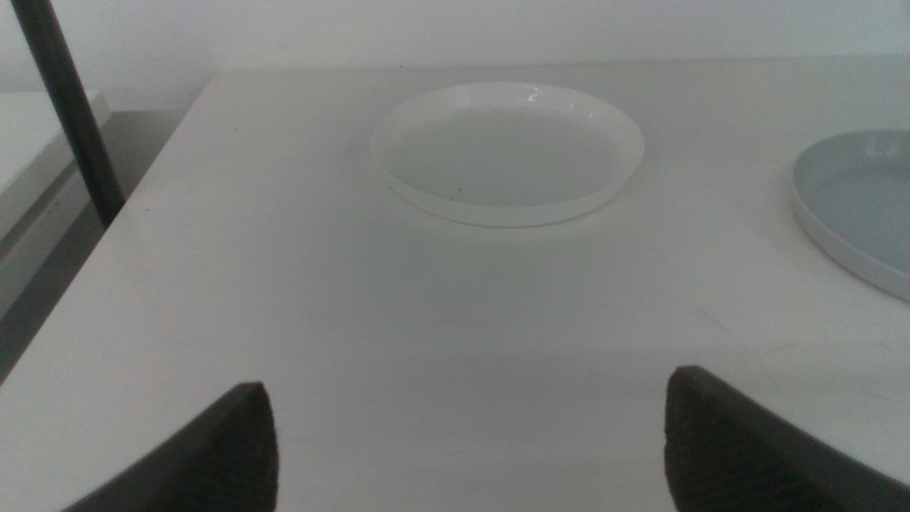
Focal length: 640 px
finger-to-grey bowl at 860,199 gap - 383 mm
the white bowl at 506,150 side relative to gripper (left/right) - Right
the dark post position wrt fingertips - Left by 231 mm; up by 19 mm; forward by 283 mm
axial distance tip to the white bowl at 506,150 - 362 mm
